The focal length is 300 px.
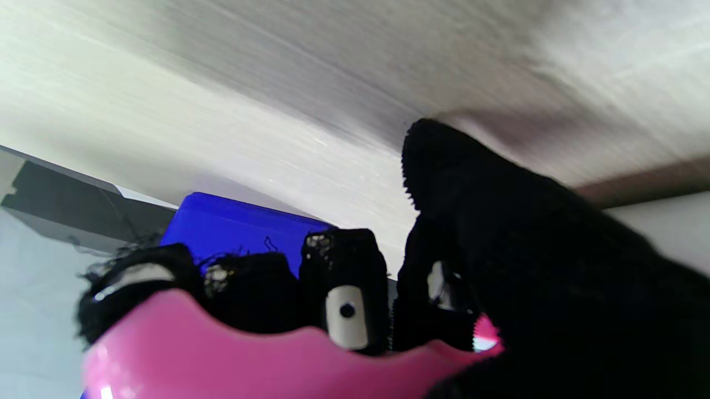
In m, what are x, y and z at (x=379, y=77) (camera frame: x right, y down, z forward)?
(0.009, -0.035, 0.083)

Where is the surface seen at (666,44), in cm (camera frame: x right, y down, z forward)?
(6.0, -3.0, 5.5)

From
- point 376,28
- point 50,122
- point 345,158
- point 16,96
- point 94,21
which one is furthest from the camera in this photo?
point 50,122

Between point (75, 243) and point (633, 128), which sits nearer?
point (633, 128)

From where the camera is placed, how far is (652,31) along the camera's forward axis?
0.177 feet

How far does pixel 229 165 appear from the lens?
7.04 inches

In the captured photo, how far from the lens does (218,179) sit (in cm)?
21.1

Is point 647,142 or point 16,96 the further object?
point 16,96

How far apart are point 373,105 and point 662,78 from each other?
0.066m

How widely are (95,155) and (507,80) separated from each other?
287mm

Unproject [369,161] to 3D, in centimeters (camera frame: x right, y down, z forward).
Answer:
(1.0, -1.8, 12.9)

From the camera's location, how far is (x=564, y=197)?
0.198ft

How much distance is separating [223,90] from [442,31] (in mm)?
76

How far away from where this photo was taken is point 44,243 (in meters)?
0.401

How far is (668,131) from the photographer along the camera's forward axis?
0.243 feet

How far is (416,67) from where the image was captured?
0.076 metres

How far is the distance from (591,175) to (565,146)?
0.020 m

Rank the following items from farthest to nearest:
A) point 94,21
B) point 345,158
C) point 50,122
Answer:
point 50,122
point 345,158
point 94,21

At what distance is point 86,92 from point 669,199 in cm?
23.3

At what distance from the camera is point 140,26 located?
3.43 inches

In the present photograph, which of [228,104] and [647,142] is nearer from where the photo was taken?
[647,142]

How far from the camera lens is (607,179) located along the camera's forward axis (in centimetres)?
9.9
